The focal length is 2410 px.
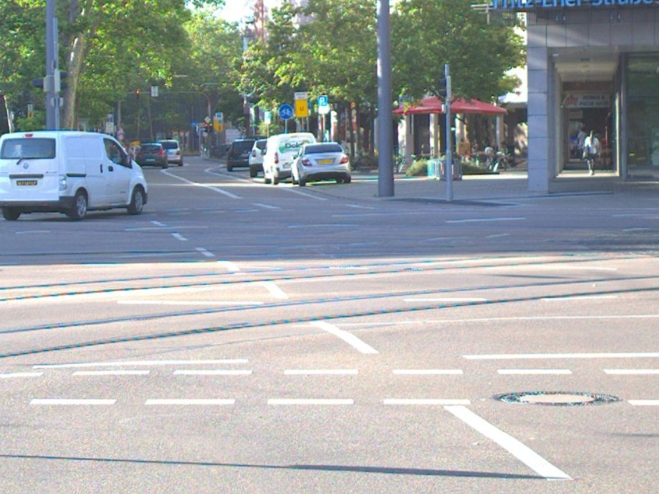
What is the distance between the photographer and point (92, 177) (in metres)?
49.3

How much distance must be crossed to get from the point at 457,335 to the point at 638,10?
4604 cm

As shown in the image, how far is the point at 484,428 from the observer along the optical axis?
1309 centimetres

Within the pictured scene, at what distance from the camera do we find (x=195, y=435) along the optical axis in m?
12.8

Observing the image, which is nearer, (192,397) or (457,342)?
(192,397)

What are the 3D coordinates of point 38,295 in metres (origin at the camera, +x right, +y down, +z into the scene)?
(-3.01, 0.50, 24.90)

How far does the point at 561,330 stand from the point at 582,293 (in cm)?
501

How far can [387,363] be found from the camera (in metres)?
16.8

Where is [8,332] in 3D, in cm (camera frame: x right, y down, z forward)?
(-269, 71, 2022)

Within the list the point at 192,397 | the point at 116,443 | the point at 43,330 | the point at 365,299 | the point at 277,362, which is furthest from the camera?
the point at 365,299

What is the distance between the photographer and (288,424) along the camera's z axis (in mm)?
13273

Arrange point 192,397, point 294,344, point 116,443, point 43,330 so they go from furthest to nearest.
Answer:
point 43,330 > point 294,344 > point 192,397 > point 116,443

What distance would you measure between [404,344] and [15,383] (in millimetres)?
3759

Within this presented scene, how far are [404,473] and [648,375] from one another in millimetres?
4974

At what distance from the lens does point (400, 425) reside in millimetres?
13198

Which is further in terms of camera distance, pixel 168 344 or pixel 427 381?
pixel 168 344

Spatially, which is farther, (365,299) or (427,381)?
(365,299)

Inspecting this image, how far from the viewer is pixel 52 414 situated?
13.9 meters

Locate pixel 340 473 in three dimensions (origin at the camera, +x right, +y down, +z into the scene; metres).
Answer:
(0.05, 1.05, 11.36)

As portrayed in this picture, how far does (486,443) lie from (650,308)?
937cm

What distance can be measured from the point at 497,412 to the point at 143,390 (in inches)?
96.9

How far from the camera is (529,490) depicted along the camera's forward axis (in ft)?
35.4

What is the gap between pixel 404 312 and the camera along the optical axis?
21971 millimetres
